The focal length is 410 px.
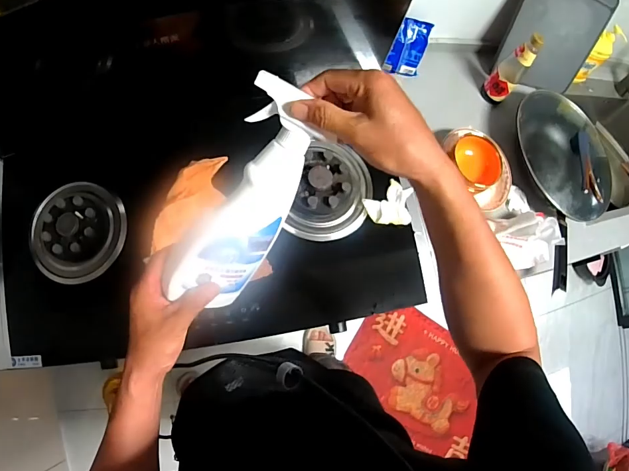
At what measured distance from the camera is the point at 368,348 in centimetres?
156.2

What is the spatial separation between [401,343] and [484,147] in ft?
3.224

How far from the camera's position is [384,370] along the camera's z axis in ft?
5.032

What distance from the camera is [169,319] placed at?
405mm

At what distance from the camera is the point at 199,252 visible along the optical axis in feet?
1.284

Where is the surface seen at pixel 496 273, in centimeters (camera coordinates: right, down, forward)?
(18.7, 3.5, 38.2)

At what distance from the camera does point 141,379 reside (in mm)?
383

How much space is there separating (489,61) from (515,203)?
1.376 ft

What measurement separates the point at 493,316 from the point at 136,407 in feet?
1.269

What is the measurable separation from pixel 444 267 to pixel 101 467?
42.4cm

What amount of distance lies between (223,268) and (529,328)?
34.4 centimetres

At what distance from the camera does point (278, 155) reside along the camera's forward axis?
1.223 ft

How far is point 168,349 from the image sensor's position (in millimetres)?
400

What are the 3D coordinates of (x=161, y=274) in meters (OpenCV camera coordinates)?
(-0.165, 0.042, 0.419)

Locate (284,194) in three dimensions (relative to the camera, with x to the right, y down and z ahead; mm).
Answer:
(-30, -41, 407)

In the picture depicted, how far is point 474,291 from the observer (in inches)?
15.21

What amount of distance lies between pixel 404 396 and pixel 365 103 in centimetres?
145.4

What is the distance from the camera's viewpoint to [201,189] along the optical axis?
0.729 m
